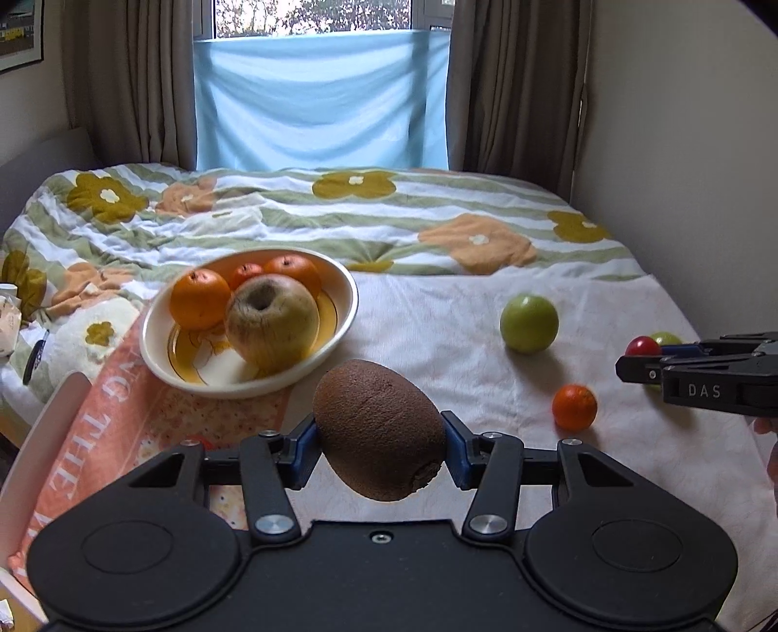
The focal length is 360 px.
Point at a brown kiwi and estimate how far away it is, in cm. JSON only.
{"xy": [382, 433], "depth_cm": 11.7}
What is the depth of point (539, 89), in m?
1.093
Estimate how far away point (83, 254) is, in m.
0.747
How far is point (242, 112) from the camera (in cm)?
127.2
